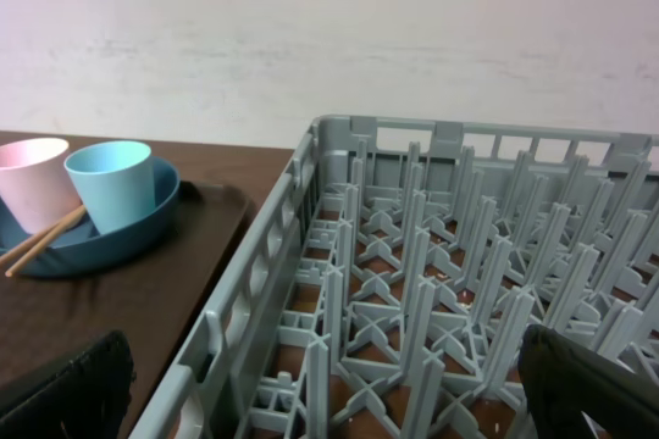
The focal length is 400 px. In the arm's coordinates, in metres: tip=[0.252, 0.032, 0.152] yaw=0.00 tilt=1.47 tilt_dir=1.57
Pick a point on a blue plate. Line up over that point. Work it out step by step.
Blue plate: at (84, 250)
Where the gripper would land: below the picture
Gap right in the picture ≈ -0.199 m
Gap up in the picture ≈ 0.207 m
Picture right, in the arm's axes = (cos(yaw), sin(yaw)) = (cos(0.00), sin(0.00)) = (1.000, 0.000)
Picture up, in the arm's axes = (-sin(yaw), cos(yaw)) = (0.000, 1.000)
Move = gap right × picture right + gap up × picture up = -0.199 × (1.000, 0.000) + 0.207 × (0.000, 1.000) = (-0.199, 0.207) m
Target = tip + move = (0.252, 0.032) + (-0.199, 0.207) = (0.053, 0.239) m
Length of the move = √((-0.199)² + 0.207²) = 0.287 m
Lined up to begin with (within 0.02 m)? 0.287 ≥ 0.02, so no
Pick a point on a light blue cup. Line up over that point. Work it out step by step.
Light blue cup: at (122, 176)
Where the gripper would land: below the picture
Gap right in the picture ≈ -0.178 m
Gap up in the picture ≈ 0.259 m
Picture right, in the arm's axes = (cos(yaw), sin(yaw)) = (cos(0.00), sin(0.00)) = (1.000, 0.000)
Picture up, in the arm's axes = (-sin(yaw), cos(yaw)) = (0.000, 1.000)
Move = gap right × picture right + gap up × picture up = -0.178 × (1.000, 0.000) + 0.259 × (0.000, 1.000) = (-0.178, 0.259) m
Target = tip + move = (0.252, 0.032) + (-0.178, 0.259) = (0.074, 0.291) m
Length of the move = √((-0.178)² + 0.259²) = 0.314 m
Lined up to begin with (within 0.02 m)? 0.314 ≥ 0.02, so no
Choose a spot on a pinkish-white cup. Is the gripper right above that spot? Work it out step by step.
Pinkish-white cup: at (22, 166)
Where the gripper would land: below the picture
Gap right in the picture ≈ -0.270 m
Gap up in the picture ≈ 0.264 m
Picture right, in the arm's axes = (cos(yaw), sin(yaw)) = (cos(0.00), sin(0.00)) = (1.000, 0.000)
Picture up, in the arm's axes = (-sin(yaw), cos(yaw)) = (0.000, 1.000)
Move = gap right × picture right + gap up × picture up = -0.270 × (1.000, 0.000) + 0.264 × (0.000, 1.000) = (-0.270, 0.264) m
Target = tip + move = (0.252, 0.032) + (-0.270, 0.264) = (-0.018, 0.296) m
Length of the move = √((-0.270)² + 0.264²) = 0.378 m
Lined up (within 0.02 m)? 0.378 ≥ 0.02, so no
